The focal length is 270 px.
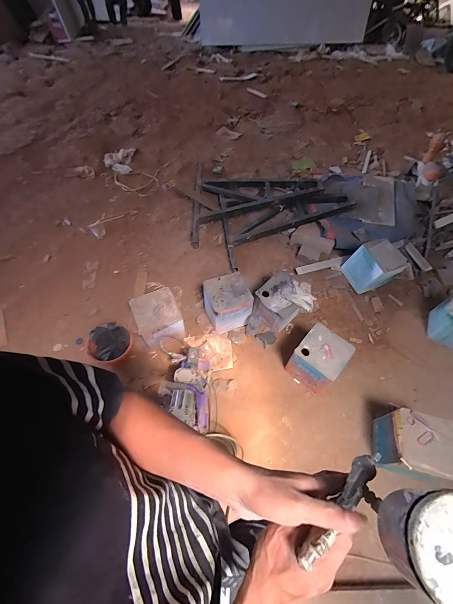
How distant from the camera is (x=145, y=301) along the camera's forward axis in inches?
59.17

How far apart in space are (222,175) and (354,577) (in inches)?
105.19

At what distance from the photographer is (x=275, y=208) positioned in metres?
2.07

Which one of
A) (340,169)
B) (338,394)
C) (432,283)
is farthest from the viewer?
(340,169)

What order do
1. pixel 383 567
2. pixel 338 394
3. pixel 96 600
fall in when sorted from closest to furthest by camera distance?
pixel 96 600 → pixel 383 567 → pixel 338 394

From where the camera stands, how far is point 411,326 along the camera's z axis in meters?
1.70

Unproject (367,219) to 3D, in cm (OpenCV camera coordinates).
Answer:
(103.8, -60.5, 198.1)

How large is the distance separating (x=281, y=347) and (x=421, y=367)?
803 millimetres

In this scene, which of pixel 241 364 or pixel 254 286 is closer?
pixel 241 364

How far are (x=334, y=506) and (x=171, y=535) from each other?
21.4cm

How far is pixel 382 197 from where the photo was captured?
1.99 m

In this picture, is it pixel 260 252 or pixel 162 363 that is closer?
pixel 162 363

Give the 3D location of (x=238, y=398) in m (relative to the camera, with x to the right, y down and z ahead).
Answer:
(0.063, 0.530, 1.476)

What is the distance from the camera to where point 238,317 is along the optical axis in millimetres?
1579

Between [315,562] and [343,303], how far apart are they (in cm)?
165.3

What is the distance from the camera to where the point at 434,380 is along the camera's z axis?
1501 mm

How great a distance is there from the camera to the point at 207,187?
2.13 meters

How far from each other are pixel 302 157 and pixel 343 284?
1.39 m

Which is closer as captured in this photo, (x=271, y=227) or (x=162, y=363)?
(x=162, y=363)

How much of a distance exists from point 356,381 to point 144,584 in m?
1.49

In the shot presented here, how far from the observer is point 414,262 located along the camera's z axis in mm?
1942

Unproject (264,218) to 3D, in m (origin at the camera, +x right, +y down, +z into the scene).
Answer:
(0.295, -0.652, 2.102)

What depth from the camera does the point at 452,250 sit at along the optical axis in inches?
79.05
